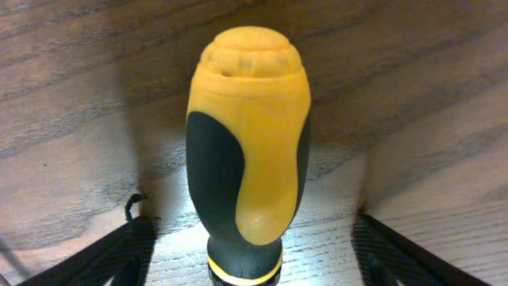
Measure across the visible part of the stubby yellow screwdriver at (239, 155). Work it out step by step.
Actual span ~ 2.8 cm
Edges: (187, 154), (307, 158)
Apparent span = sqrt((307 - 187)**2 + (158 - 154)**2) = 120 px
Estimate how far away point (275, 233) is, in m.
0.062
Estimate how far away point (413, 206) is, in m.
0.092
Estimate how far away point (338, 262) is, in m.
0.104
